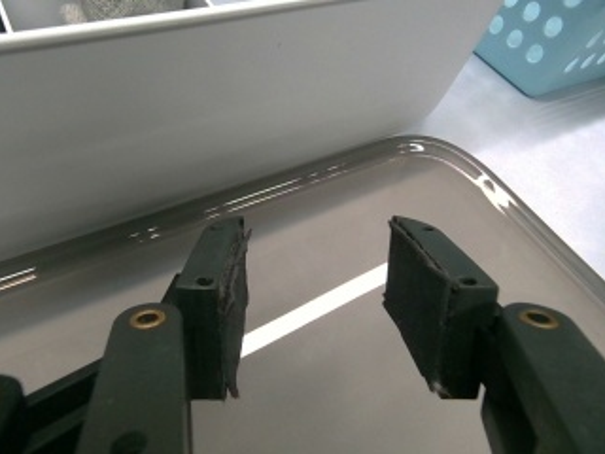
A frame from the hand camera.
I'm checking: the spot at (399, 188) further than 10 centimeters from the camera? yes
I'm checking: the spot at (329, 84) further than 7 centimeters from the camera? yes
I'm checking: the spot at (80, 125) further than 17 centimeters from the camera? no
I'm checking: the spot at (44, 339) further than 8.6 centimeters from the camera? yes
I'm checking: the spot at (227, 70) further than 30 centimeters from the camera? no
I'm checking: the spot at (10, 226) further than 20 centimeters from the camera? no
